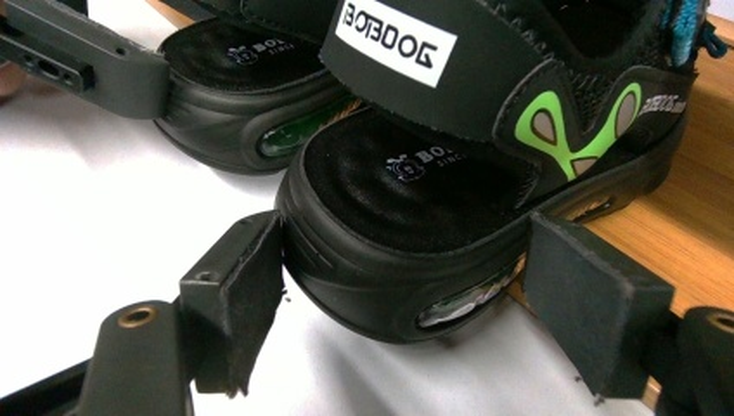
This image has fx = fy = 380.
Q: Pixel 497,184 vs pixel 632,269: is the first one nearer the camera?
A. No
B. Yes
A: A
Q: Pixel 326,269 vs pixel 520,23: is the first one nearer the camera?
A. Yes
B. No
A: B
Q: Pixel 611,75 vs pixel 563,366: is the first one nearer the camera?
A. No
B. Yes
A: B
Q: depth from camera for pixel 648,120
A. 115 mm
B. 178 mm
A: A
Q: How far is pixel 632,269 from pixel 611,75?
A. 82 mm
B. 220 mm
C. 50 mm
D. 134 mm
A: C
